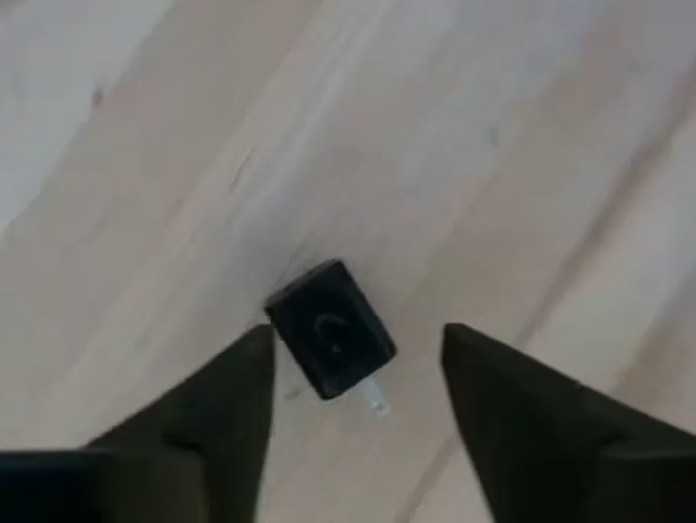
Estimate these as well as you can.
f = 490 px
Operator: In this image, is the black charger cube at (322, 315) less than 1.2 inches from the tips of the fingers? Write 1 for yes and 0 for no.
Robot: 0
